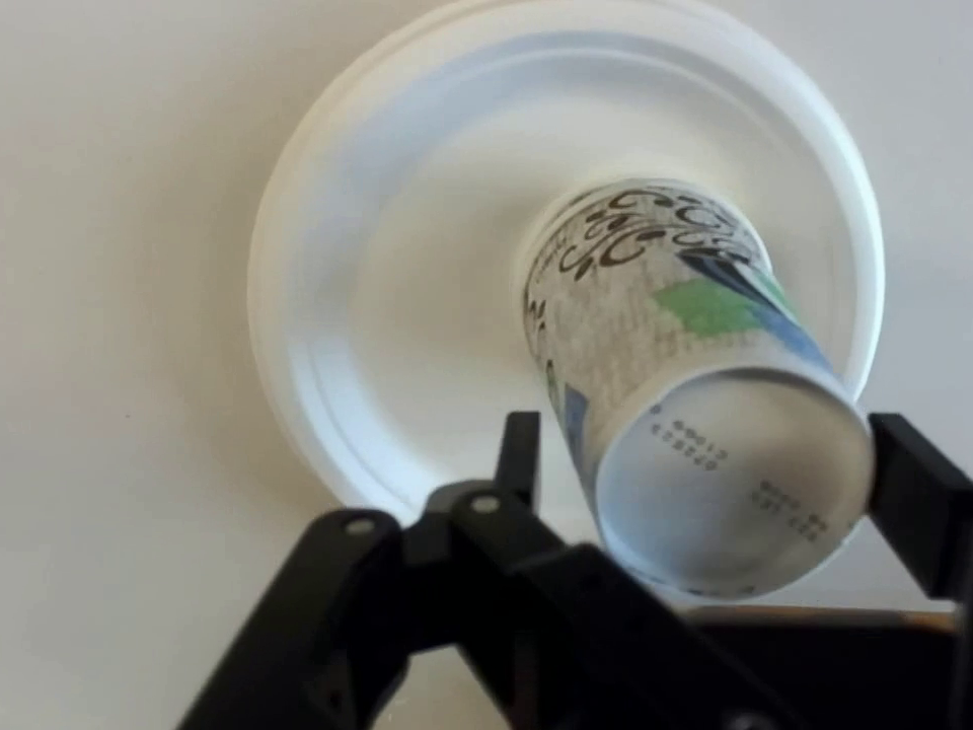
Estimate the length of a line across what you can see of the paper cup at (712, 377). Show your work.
Physical size ≈ 5.9 cm
Endpoints: (566, 437), (810, 337)
Size in pixels = √((810 − 566)² + (437 − 337)²) = 264 px
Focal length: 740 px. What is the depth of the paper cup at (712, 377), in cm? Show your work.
Distance from the camera = focal length × physical size / size in pixels = 740 × 5.9 / 264 = 16.5 cm
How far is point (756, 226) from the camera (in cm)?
26.9
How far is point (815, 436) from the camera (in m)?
0.152
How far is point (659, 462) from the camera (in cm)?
15.5
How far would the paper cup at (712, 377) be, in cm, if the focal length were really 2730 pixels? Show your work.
Distance from the camera = focal length × physical size / size in pixels = 2730 × 5.9 / 264 = 61.0 cm
